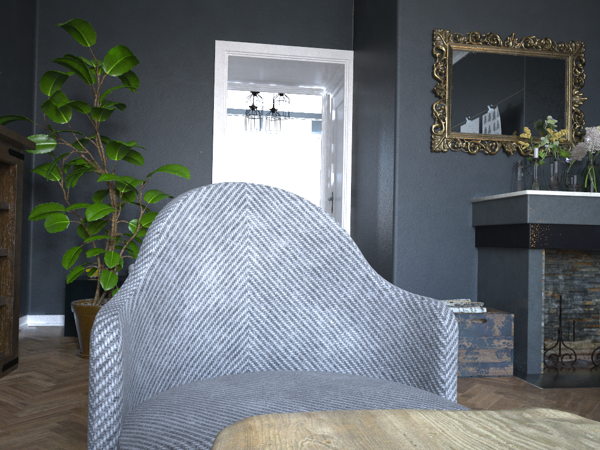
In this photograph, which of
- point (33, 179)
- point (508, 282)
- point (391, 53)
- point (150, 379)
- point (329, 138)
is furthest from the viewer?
point (329, 138)

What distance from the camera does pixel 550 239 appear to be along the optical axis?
274 centimetres

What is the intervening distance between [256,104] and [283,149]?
2.13 meters

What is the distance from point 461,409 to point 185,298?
54 cm

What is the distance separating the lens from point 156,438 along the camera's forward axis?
0.71m

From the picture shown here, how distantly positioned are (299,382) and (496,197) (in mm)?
2359

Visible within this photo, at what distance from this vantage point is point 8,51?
3.50 metres

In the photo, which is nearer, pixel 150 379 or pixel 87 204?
pixel 150 379

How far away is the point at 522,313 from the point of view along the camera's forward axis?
2803 millimetres

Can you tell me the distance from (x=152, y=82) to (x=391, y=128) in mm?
1999

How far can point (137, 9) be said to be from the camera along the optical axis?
4.11m

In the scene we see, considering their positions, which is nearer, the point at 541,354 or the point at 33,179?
the point at 541,354

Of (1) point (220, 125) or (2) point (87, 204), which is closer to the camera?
(2) point (87, 204)

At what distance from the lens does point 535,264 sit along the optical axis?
2.76m

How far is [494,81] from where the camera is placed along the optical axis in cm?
331

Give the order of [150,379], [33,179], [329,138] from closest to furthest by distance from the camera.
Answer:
1. [150,379]
2. [33,179]
3. [329,138]

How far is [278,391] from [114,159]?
8.08 ft

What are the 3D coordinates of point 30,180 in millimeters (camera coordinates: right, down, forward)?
(-2053, -405, 3961)

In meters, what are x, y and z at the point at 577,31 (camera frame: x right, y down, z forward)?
(1.83, -1.33, 3.43)

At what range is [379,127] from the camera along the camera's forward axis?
357 cm

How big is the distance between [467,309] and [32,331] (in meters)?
2.96

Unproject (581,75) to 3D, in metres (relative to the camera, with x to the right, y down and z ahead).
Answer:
(1.84, -1.03, 3.39)

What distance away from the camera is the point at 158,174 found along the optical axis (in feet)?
13.5
